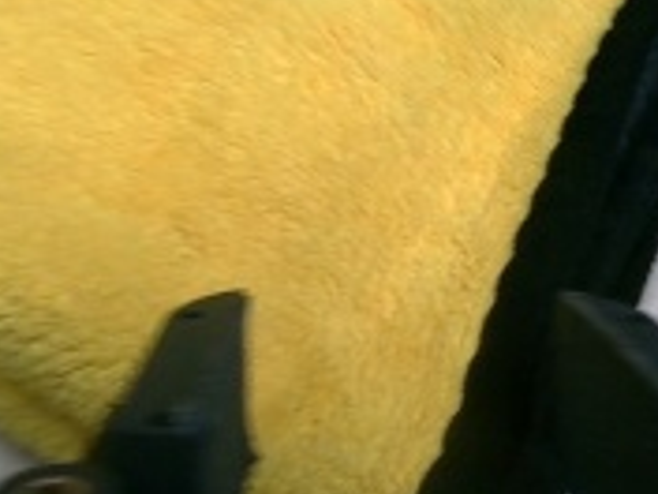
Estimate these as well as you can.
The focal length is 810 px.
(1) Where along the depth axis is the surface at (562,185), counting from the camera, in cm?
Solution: 15.7 centimeters or so.
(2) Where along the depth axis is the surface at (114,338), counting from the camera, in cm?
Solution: 12.5 centimeters or so.
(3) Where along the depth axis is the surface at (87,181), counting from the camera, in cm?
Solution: 14.2 centimeters or so.
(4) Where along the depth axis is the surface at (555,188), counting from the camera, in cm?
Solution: 15.6 centimeters or so.
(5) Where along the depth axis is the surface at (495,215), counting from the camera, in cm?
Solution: 15.1 centimeters or so.
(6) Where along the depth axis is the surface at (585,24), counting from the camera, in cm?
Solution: 18.0 centimeters or so.
